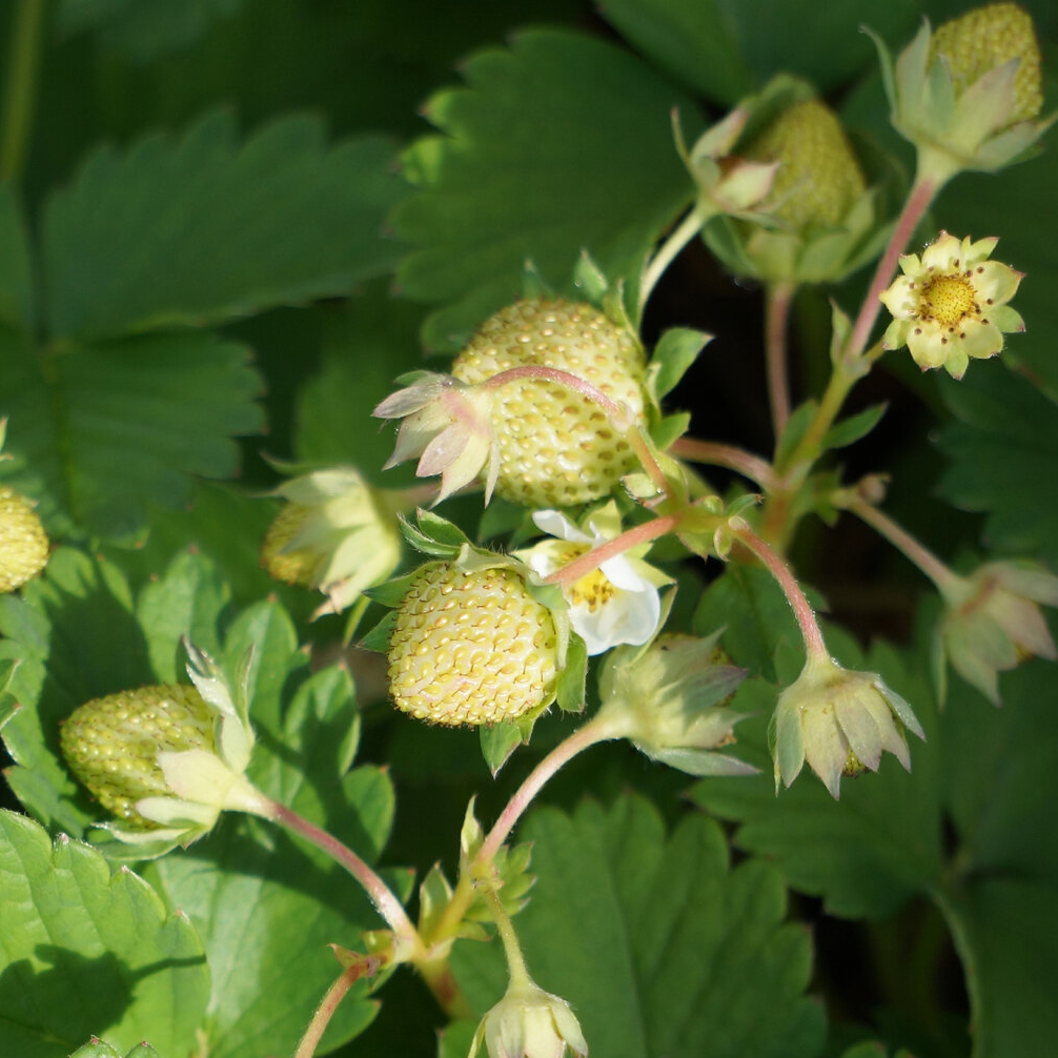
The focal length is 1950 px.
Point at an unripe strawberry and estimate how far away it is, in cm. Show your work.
Location: (553, 411)
Edges: (543, 298), (570, 503)
Size in pixels = √((570 − 543)² + (503 − 298)²) = 207 px
True size ≈ 2.1 cm
Depth = focal length × true size ÷ size in pixels = 1950 × 2.1 ÷ 207 = 19.8 cm
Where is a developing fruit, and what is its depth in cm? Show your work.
Location: (471, 646)
Edges: (390, 643), (557, 651)
Size in pixels = √((557 − 390)² + (651 − 643)²) = 167 px
True size ≈ 1.6 cm
Depth = focal length × true size ÷ size in pixels = 1950 × 1.6 ÷ 167 = 18.7 cm
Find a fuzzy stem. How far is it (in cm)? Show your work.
Location: (891, 261)
Edges: (847, 359), (928, 178)
Size in pixels = √((928 − 847)² + (359 − 178)²) = 198 px
True size ≈ 2.1 cm
Depth = focal length × true size ÷ size in pixels = 1950 × 2.1 ÷ 198 = 20.7 cm
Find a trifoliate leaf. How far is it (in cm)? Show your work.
Location: (215, 227)
Edges: (45, 263), (399, 187)
Size in pixels = √((399 − 45)² + (263 − 187)²) = 362 px
True size ≈ 5.3 cm
Depth = focal length × true size ÷ size in pixels = 1950 × 5.3 ÷ 362 = 28.5 cm
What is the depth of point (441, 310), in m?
0.255
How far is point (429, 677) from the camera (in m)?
0.187
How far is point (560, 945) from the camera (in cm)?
23.0
